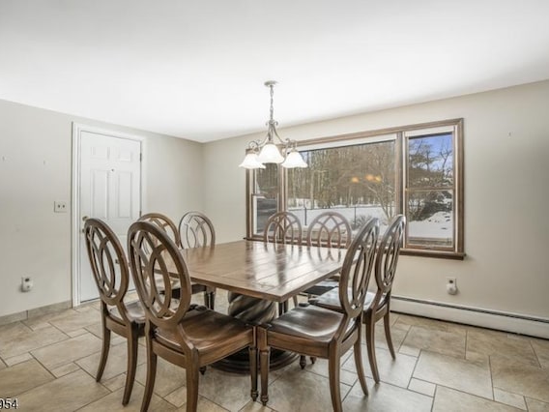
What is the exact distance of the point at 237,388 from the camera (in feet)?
6.25

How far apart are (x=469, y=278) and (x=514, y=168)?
1.08 meters

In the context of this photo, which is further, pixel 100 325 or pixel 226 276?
pixel 100 325

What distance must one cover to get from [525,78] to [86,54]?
3.47 metres

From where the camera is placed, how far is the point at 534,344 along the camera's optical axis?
8.06 ft

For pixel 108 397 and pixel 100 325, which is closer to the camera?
pixel 108 397

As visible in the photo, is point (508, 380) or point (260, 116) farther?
point (260, 116)

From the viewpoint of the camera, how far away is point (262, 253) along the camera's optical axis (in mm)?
2522

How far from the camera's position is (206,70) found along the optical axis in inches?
92.8

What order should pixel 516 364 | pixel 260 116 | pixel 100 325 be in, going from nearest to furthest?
pixel 516 364 < pixel 100 325 < pixel 260 116

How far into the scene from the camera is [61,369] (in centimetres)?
212

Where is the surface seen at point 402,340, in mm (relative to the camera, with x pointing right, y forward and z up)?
(1099, 2553, -1157)

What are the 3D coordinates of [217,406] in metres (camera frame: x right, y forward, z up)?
(-0.33, 1.73, -1.16)

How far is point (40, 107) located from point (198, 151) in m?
2.17

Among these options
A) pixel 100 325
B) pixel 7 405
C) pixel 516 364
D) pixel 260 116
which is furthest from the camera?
pixel 260 116

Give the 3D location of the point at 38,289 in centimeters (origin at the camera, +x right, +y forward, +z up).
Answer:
(-252, 318, -89)

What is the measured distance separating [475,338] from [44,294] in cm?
427

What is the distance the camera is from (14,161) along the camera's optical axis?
3.02 m

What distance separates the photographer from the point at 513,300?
268 centimetres

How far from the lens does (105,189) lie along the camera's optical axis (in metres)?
3.74

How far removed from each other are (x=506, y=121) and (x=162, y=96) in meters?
3.22

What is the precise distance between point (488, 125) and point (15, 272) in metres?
4.85

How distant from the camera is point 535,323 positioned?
2.57 metres
